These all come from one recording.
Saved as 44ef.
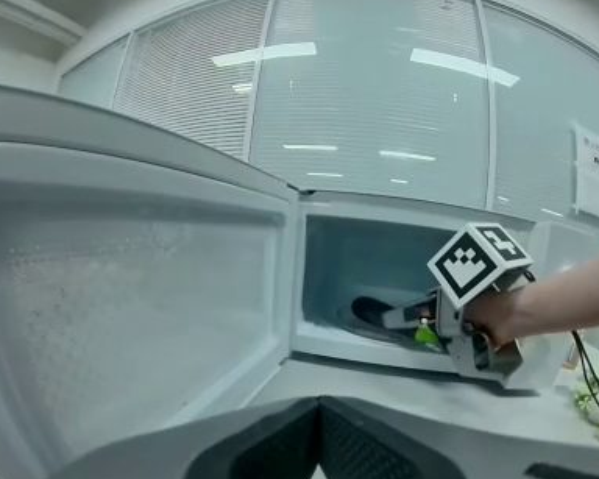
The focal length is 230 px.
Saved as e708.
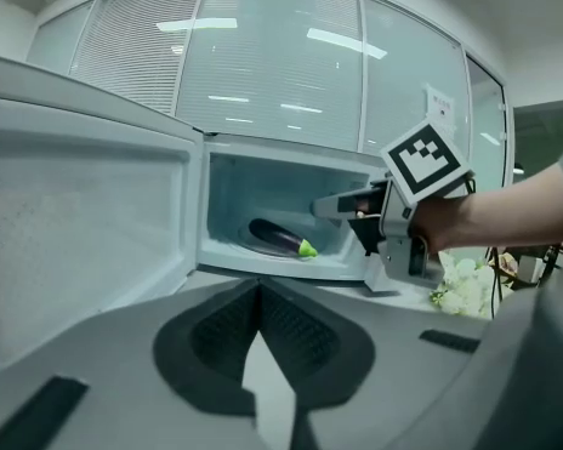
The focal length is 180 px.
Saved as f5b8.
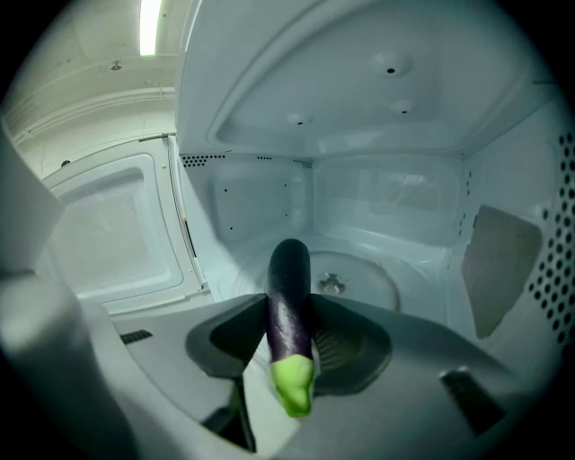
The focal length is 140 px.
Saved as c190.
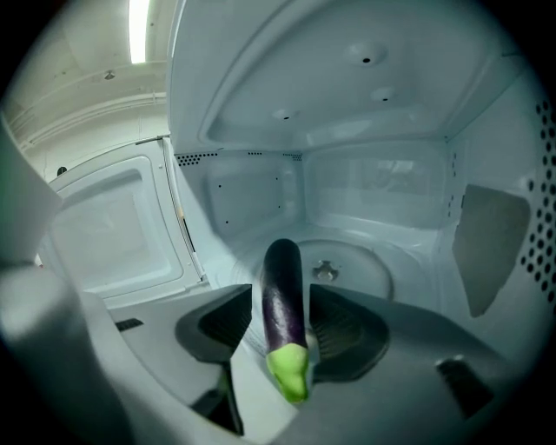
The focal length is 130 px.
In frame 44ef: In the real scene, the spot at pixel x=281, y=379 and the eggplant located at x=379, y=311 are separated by 0.190 m, point to point.
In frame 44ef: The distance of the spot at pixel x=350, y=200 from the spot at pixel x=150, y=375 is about 0.283 m.
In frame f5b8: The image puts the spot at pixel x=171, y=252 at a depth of 0.159 m.
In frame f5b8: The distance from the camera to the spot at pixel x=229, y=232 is 0.207 m.
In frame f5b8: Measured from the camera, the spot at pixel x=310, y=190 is 0.306 m away.
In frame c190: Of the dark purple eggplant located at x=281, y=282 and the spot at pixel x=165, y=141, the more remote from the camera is the spot at pixel x=165, y=141.
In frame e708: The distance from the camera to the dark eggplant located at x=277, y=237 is 0.368 m.
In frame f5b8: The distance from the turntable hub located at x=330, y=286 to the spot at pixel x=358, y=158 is 0.231 m.
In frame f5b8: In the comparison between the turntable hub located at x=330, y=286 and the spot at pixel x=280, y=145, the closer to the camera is the turntable hub located at x=330, y=286.
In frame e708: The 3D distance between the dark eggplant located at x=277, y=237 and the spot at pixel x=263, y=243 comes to 0.033 m.
